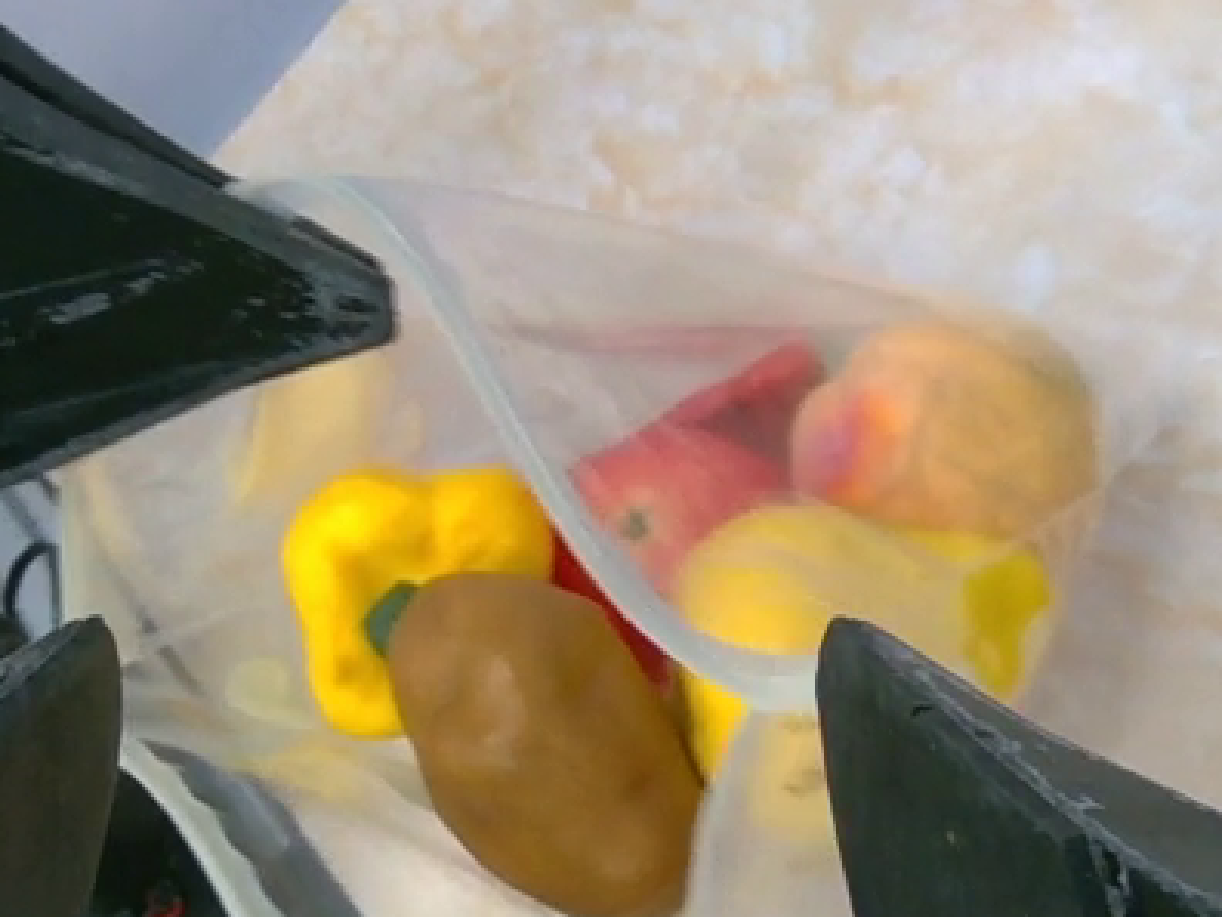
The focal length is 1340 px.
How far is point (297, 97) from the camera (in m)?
0.639
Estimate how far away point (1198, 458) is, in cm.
38.7
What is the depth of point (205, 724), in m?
0.503
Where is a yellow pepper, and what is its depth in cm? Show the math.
Position in the image: (393, 532)
Opposite edges: (308, 662), (492, 470)
Size in the image = √((492 - 308)² + (662 - 470)²) = 266 px
Physical size ≈ 7.0 cm
Depth = focal length · physical size / size in the image = 1340 · 7.0 / 266 = 35.3 cm
